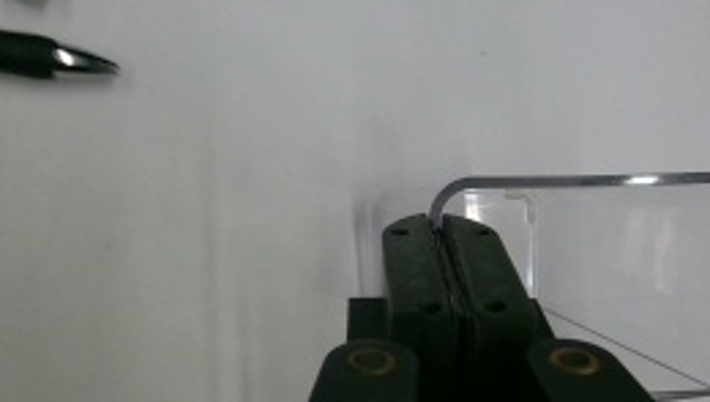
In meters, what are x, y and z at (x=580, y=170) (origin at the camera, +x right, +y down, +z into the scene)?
(0.101, -0.013, 0.263)

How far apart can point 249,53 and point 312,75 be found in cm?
2.3

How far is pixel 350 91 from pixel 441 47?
45 mm

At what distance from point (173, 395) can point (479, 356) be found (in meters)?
0.127

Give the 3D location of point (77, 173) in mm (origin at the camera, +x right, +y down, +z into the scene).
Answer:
(-79, -8, 172)

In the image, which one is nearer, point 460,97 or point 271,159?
point 271,159

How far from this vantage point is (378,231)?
8.44 inches

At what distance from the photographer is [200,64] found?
0.627 feet

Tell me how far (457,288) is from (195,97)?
0.412 ft

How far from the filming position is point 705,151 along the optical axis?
30.7 cm

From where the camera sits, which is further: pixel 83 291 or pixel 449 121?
pixel 449 121

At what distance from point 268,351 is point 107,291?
0.173 ft

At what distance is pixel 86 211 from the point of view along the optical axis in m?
0.172

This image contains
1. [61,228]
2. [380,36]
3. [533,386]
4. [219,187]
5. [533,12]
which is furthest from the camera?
[533,12]

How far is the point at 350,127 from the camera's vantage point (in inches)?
8.39

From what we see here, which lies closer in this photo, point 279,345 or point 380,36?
point 279,345

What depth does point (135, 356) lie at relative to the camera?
0.174 m

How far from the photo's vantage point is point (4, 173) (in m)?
0.164

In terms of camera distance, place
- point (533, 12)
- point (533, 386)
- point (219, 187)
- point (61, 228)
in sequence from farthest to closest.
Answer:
point (533, 12) → point (219, 187) → point (61, 228) → point (533, 386)

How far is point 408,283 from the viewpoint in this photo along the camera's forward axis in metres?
0.089

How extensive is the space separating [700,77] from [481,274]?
28.4cm

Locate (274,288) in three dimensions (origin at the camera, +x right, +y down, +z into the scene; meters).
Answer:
(-0.026, 0.029, 0.195)

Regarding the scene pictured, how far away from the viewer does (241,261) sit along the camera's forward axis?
0.627 feet
